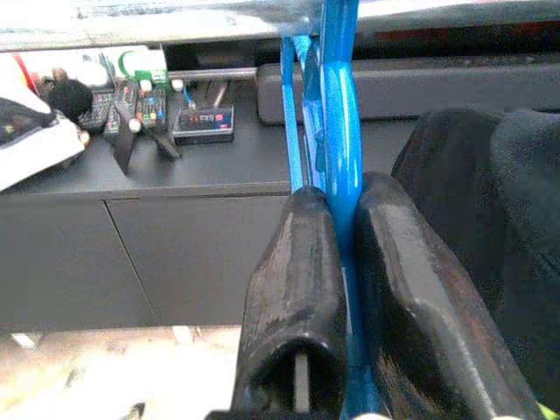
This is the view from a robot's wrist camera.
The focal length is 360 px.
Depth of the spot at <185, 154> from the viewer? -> 56 cm.
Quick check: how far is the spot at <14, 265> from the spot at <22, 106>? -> It's about 27 cm.
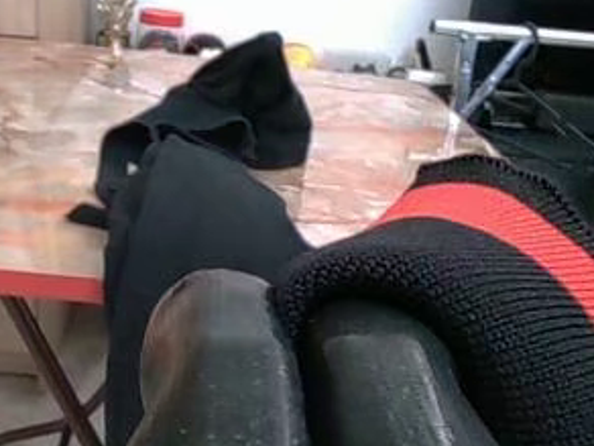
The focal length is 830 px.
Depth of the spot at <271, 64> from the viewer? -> 75 cm.
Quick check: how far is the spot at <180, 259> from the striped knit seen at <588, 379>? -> It's about 46 cm.
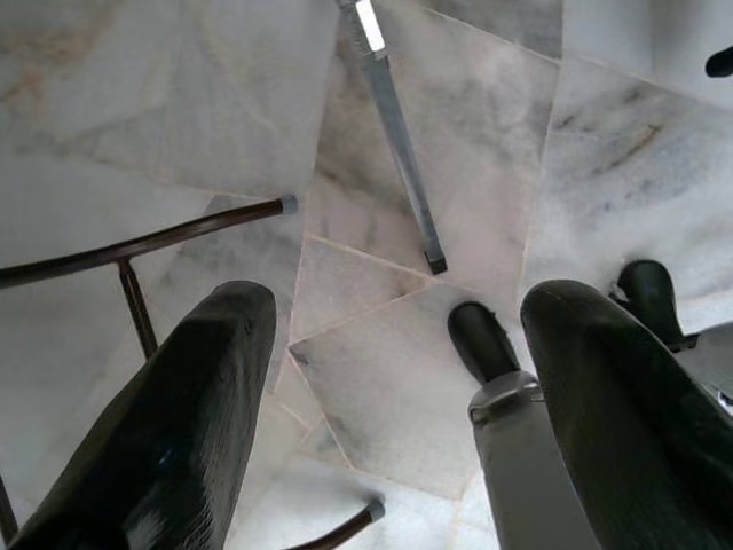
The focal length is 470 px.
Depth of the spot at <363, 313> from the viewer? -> 67 cm.
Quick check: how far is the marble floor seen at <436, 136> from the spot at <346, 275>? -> It's about 23 cm.
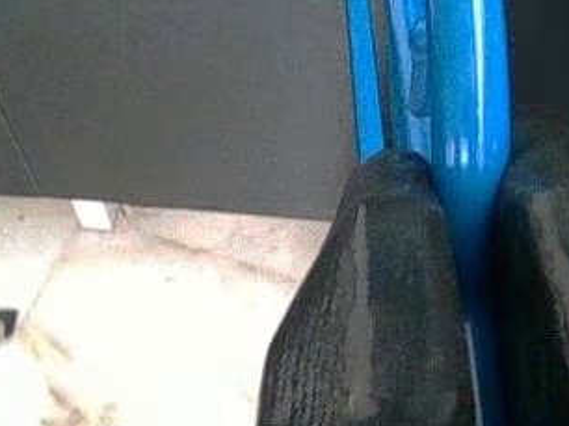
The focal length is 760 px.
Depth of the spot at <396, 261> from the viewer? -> 6 cm.
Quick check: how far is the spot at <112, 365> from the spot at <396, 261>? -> It's about 86 cm.
